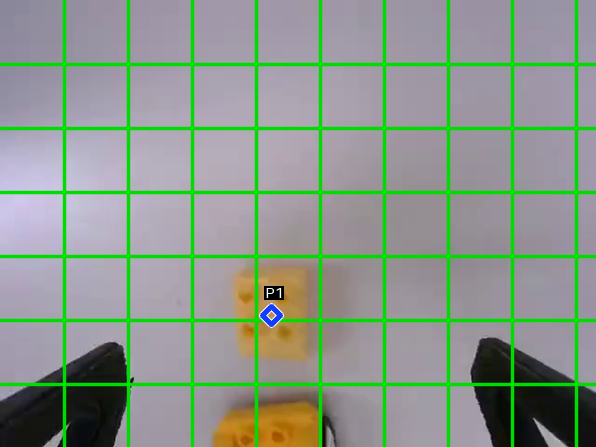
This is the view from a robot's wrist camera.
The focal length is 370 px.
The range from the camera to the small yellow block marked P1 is 17 cm.
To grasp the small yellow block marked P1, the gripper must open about 3 cm.
